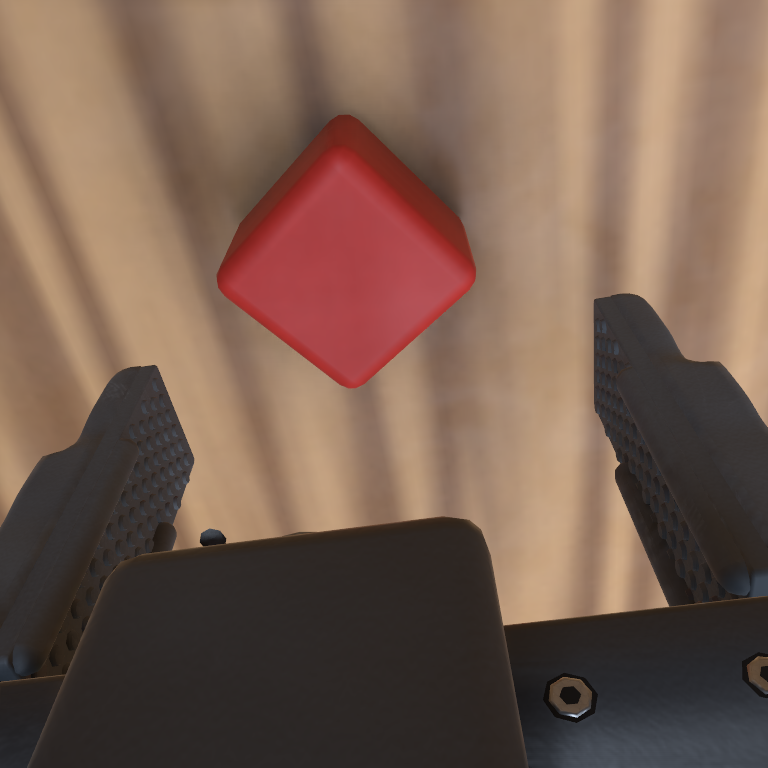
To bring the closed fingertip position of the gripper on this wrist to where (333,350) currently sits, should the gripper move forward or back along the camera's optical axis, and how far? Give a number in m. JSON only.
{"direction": "forward", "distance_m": 0.044}

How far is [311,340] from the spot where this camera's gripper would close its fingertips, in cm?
4.8

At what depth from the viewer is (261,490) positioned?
11.45 inches

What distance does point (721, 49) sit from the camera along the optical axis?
201mm

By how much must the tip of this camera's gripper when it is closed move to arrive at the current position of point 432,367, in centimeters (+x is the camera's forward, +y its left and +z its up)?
(10.1, -1.9, 0.6)

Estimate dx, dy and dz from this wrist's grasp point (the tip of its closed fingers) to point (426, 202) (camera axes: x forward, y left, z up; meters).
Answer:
(0.041, -0.013, 0.052)

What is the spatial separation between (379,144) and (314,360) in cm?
6.5

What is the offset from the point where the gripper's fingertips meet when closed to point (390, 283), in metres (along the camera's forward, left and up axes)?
(0.033, -0.003, 0.027)

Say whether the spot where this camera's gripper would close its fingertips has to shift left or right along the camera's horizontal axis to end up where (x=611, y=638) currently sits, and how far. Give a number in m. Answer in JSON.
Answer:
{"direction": "right", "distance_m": 0.023}

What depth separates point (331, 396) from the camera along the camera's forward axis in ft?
0.871

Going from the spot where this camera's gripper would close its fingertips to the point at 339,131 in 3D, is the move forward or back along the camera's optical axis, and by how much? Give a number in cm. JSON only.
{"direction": "forward", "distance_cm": 2.9}

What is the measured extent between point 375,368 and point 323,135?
67 mm

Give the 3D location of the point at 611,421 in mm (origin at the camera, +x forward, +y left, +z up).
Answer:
(143, -46, -8)

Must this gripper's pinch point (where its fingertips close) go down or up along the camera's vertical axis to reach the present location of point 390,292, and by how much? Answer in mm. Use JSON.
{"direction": "up", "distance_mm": 25}

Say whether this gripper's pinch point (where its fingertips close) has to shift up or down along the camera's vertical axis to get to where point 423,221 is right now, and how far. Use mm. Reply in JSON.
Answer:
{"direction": "up", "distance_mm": 43}

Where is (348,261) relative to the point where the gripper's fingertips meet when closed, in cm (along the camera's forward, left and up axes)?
(2.9, 0.9, 3.3)

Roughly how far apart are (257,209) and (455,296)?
65 mm

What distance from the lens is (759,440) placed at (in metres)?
0.102

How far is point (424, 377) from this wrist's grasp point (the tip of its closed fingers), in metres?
0.104

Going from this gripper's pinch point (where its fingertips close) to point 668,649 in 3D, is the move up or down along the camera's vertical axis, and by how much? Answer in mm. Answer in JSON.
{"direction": "down", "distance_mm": 25}
